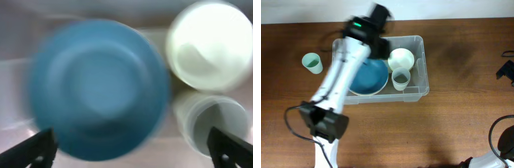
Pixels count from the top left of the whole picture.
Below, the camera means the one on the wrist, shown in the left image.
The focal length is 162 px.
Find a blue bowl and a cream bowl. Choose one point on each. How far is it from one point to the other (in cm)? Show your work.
Blue bowl: at (99, 89), depth ≈ 28.1 cm
Cream bowl: at (212, 44), depth ≈ 26.9 cm
Difference across the image ≈ 20.7 cm
Depth difference = 28.1 - 26.9 = 1.2 cm
Distance = √(difference across the image² + depth difference²) = √(20.7² + 1.2²) = 20.7 cm
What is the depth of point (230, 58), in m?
0.267
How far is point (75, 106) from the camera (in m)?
0.276
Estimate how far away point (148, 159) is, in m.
0.327
